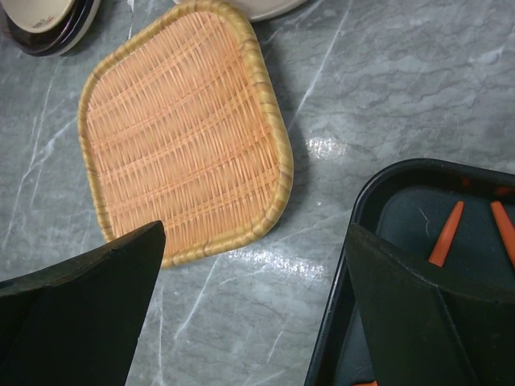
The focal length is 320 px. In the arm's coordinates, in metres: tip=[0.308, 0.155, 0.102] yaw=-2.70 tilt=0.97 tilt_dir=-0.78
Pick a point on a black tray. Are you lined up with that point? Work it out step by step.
Black tray: pixel (405, 205)
Spot straight below the gripper: (314, 217)
Gap right in the picture ≈ 0.062 m
Gap up in the picture ≈ 0.009 m
Picture right, in the arm's axes = (cos(yaw), sin(yaw)) = (cos(-2.70), sin(-2.70)) = (-0.904, -0.427)
Picture up, in the arm's axes = (-sin(yaw), cos(yaw)) = (0.427, -0.904)
Move = gap right × picture right + gap up × picture up = 0.062 × (-0.904, -0.427) + 0.009 × (0.427, -0.904) = (-0.052, -0.035) m
New position = tip + move = (0.308, 0.155) + (-0.052, -0.035) = (0.256, 0.120) m
Length of the move = √((-0.052)² + (-0.035)²) = 0.063 m
Lined up (within 0.02 m)? 0.063 ≥ 0.02, so no
